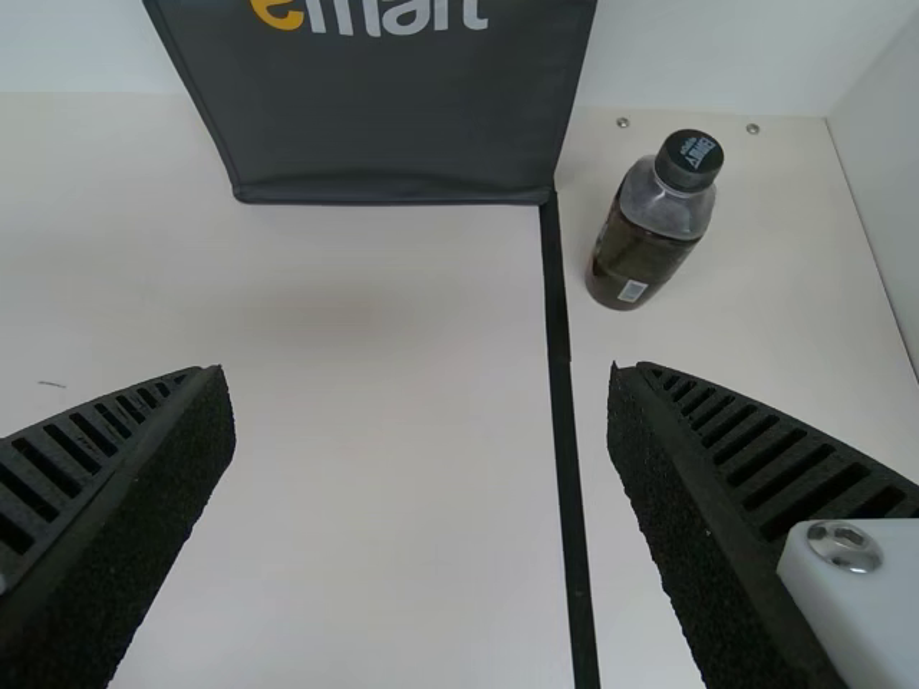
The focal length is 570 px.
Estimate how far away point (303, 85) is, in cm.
40.3
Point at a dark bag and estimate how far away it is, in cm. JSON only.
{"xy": [333, 101], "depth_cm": 41.7}
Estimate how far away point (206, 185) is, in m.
0.529
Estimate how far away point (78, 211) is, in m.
0.511
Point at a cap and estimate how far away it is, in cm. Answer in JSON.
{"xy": [691, 158], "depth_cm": 35.4}
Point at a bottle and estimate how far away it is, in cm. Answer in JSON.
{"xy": [658, 218], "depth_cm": 38.1}
